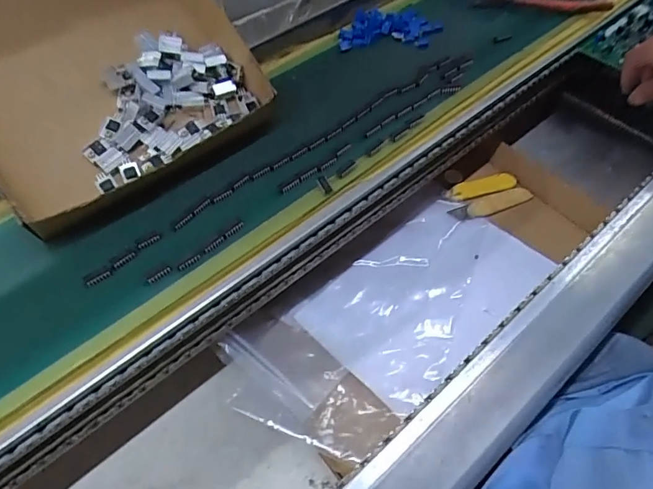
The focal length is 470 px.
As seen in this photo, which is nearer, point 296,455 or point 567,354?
point 567,354

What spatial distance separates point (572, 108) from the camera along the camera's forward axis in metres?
0.607

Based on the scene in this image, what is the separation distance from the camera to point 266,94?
1.336ft

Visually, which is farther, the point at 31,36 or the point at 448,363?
the point at 31,36

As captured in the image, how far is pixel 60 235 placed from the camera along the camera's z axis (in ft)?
1.238

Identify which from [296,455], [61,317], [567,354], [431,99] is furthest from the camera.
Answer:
[431,99]

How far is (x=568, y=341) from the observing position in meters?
0.304

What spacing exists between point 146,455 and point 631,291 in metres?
0.389

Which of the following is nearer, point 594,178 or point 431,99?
point 431,99

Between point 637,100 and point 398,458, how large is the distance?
43.5cm

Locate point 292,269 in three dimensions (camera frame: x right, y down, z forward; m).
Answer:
(-0.028, 0.020, 0.384)

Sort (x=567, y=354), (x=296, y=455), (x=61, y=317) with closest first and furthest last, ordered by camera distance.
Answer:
1. (x=567, y=354)
2. (x=61, y=317)
3. (x=296, y=455)

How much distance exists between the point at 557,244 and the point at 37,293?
0.479 m

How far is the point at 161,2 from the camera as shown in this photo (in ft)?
1.576

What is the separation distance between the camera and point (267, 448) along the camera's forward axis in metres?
0.380

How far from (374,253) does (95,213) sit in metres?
0.257

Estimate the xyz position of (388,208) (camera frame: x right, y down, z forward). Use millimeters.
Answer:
(57, -34, 435)

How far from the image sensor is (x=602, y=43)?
51.6cm

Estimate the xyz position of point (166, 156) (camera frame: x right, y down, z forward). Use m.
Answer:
(-0.137, -0.076, 0.401)

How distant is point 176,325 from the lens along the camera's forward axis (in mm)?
330

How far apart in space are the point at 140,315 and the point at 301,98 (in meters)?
0.304

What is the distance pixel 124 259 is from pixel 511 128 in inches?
16.95

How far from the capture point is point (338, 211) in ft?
1.256
